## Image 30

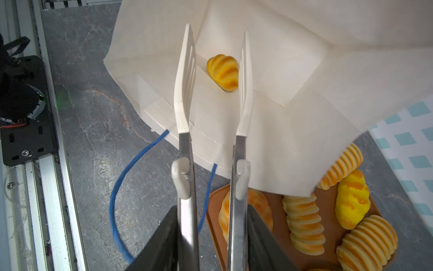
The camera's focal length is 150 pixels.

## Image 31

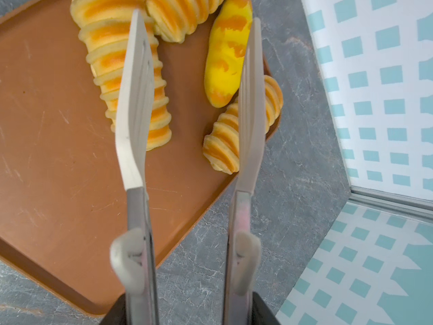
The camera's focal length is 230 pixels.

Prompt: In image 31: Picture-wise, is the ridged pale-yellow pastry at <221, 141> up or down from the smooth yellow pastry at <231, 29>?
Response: down

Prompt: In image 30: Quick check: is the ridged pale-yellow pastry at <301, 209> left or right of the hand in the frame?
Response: right

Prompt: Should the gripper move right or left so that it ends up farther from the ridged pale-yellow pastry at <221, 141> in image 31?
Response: left

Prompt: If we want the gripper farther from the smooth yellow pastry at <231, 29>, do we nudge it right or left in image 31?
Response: left

